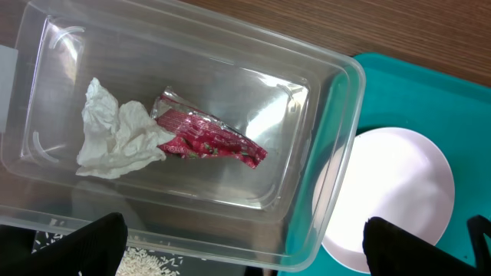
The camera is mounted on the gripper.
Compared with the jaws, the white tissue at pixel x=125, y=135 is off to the left.
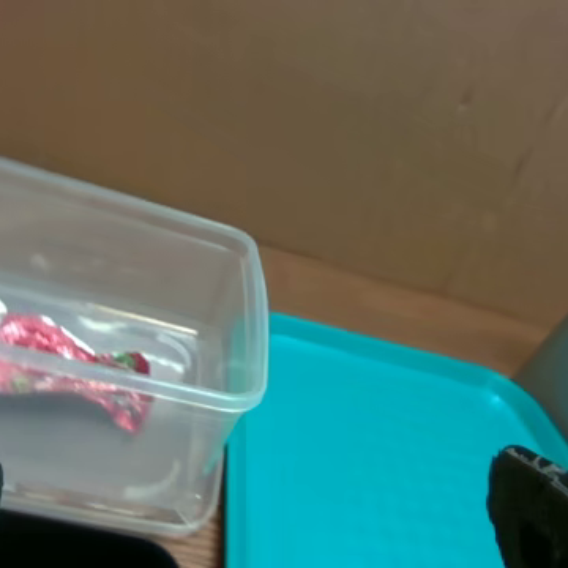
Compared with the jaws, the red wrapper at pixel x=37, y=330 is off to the left.
